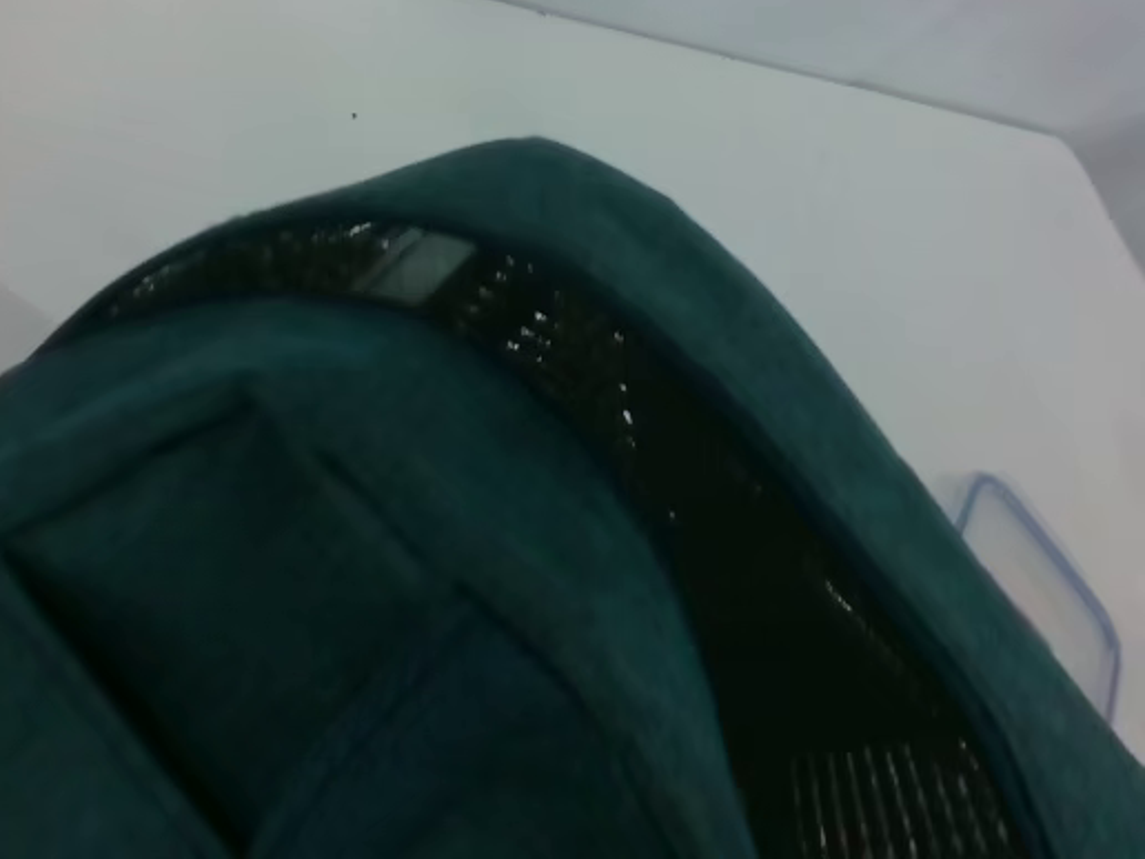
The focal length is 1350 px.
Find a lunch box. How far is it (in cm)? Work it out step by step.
Pixel: (1057, 571)
Edge pixels: (965, 484), (1119, 682)
Size in the image = √((1119 - 965)² + (682 - 484)²) = 251 px
Real size ≈ 11.1 cm
Distance = focal length · real size / size in the image = 1350 · 11.1 / 251 = 59.7 cm
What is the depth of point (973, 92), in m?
0.765
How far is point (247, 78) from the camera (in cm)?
43.9
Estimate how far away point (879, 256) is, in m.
0.659
